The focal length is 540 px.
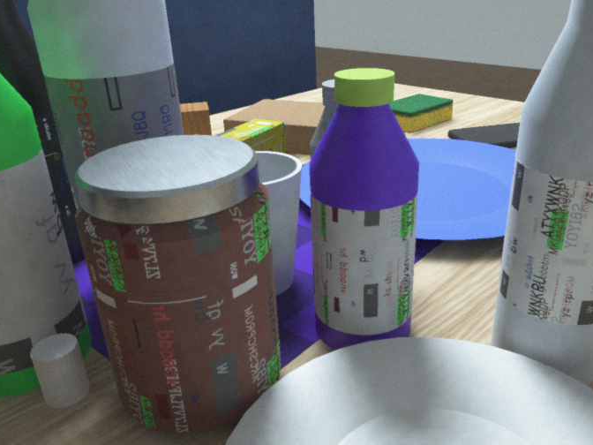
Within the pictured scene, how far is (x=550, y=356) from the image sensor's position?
273 mm

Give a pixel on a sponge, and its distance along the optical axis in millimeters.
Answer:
(421,111), 701 millimeters

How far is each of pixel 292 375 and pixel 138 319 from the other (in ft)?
0.283

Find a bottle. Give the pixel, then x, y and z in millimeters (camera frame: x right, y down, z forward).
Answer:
(364, 215), at (34, -3, 271)

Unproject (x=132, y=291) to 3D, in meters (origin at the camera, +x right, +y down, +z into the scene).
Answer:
(-0.068, 0.029, 0.226)

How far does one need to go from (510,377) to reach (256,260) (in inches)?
5.61

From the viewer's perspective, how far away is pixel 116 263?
0.223 metres

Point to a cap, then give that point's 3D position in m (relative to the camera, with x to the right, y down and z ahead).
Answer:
[60,370], at (-0.119, 0.074, 0.277)

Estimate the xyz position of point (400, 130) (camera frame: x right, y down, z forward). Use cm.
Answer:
(5.3, -4.7, 27.4)

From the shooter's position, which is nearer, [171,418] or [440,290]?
[171,418]

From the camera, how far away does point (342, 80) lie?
0.261 metres

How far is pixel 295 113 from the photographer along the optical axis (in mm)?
678

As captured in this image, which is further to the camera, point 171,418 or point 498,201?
point 498,201

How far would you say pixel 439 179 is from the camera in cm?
53.8

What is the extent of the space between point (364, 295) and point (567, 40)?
15.5 cm

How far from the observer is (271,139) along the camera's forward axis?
591 mm

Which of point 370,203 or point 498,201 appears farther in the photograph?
point 498,201

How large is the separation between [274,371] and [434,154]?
38.6 cm

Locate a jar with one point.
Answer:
(182, 276)

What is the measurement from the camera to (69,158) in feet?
1.097

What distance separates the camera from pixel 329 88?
1.124 ft
